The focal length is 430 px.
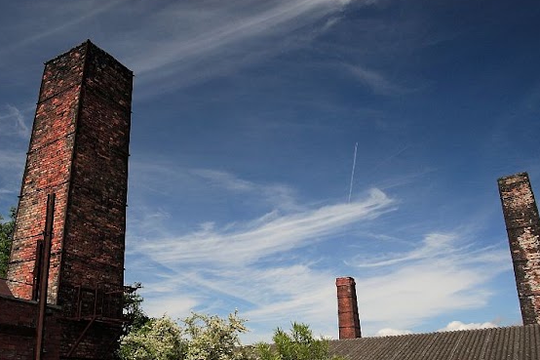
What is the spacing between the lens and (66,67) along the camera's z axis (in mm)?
14135

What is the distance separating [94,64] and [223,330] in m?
9.55

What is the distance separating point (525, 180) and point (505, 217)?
1.92 meters

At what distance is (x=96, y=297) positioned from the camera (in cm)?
1178

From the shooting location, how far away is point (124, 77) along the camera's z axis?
1548cm

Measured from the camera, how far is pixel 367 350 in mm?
18135

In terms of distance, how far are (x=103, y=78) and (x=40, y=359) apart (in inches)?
366

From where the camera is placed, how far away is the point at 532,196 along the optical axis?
807 inches

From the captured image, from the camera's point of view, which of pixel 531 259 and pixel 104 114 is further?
pixel 531 259

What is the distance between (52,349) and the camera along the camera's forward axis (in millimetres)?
9213

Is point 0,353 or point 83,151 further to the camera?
point 83,151

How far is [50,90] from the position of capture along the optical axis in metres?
14.2

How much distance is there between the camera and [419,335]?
18645 mm

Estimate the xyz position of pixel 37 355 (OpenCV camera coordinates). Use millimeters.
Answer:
(-4979, 3747, 8731)

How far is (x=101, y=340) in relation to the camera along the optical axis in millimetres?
11735

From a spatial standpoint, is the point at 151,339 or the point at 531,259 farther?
the point at 531,259

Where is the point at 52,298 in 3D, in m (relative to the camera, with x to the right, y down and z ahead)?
(-5.75, 3.10, 10.85)

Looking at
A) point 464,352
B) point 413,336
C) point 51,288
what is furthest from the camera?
point 413,336

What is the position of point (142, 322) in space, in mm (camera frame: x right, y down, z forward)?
(-3926, 4367, 12849)

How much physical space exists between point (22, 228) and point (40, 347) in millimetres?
4670

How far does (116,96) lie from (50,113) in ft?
7.46

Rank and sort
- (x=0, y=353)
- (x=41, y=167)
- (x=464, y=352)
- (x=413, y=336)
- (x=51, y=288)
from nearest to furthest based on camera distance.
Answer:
(x=0, y=353)
(x=51, y=288)
(x=41, y=167)
(x=464, y=352)
(x=413, y=336)

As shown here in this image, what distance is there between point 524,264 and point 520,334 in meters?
4.19
